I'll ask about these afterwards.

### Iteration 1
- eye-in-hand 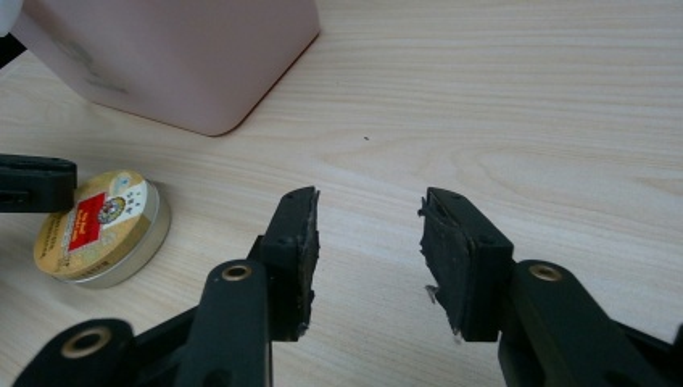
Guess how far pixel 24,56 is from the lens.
0.450m
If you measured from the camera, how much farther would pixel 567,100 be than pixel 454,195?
0.100m
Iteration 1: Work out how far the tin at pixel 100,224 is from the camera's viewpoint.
0.192m
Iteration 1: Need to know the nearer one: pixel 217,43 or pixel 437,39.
pixel 217,43

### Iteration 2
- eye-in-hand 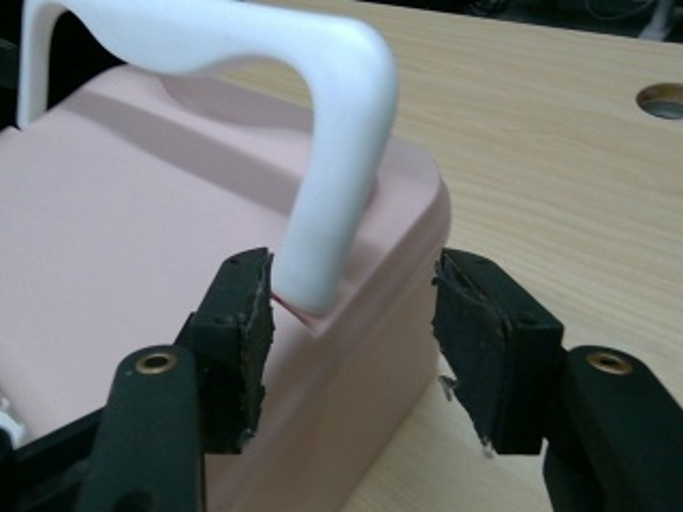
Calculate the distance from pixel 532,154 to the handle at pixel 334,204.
0.313m
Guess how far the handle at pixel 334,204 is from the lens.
0.100m

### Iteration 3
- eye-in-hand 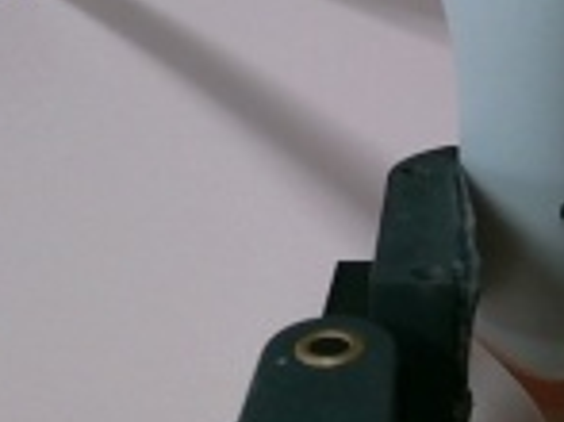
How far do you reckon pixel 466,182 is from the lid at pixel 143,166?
0.102m
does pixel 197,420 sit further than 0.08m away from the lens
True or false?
true
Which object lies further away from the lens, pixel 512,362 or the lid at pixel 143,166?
the lid at pixel 143,166
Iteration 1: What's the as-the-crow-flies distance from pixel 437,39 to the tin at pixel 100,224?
0.250m
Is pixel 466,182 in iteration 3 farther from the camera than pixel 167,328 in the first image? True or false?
true

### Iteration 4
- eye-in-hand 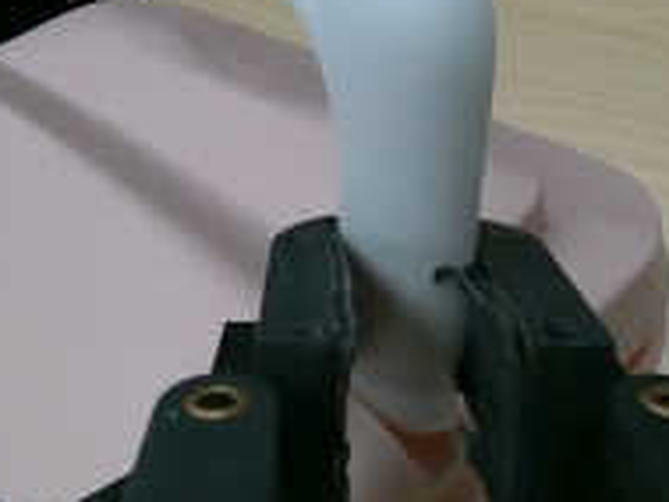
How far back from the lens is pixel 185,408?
0.069m
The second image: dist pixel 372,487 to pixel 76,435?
0.208m

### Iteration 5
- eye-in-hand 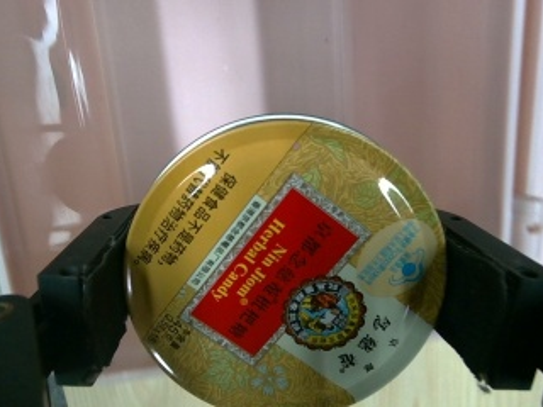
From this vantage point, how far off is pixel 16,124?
0.205m
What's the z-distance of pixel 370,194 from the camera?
0.068m
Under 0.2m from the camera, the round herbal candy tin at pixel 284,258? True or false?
true

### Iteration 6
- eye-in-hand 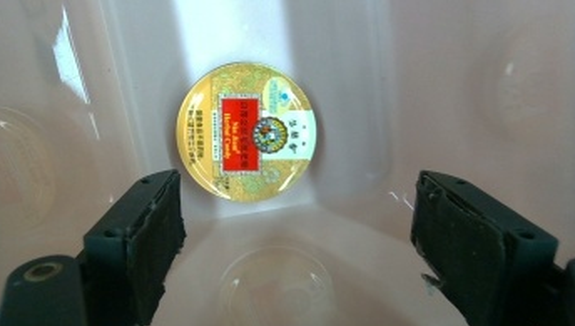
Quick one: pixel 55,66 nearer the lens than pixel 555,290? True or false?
false
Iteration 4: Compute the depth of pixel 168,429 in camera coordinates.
0.066m
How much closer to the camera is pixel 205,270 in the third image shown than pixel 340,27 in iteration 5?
0.071m
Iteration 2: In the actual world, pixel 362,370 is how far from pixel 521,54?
0.405m
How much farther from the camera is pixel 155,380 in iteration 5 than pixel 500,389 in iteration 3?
0.143m
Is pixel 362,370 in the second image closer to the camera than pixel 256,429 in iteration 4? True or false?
false
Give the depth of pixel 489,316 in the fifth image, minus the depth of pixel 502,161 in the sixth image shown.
-0.158m
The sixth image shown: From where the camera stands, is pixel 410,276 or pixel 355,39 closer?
pixel 355,39
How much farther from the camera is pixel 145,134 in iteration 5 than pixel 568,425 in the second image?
0.152m
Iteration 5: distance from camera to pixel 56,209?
0.219m
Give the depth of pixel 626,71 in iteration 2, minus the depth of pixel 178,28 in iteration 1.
0.219m
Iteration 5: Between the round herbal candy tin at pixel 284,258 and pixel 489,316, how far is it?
0.037m
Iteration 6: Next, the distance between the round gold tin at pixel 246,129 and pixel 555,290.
0.136m
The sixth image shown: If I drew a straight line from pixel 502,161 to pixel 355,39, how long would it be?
0.116m
